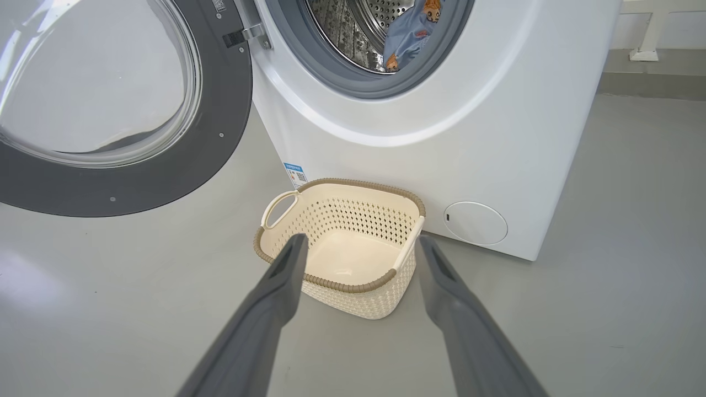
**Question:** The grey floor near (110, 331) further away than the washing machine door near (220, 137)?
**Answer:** yes

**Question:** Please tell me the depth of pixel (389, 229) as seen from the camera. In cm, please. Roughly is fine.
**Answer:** around 54cm

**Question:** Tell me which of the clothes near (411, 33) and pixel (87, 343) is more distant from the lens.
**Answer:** pixel (87, 343)

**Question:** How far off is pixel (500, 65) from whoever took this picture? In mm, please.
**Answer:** around 292mm

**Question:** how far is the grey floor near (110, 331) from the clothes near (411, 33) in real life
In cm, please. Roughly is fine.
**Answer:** around 84cm

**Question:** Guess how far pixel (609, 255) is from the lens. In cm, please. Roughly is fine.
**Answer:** around 42cm

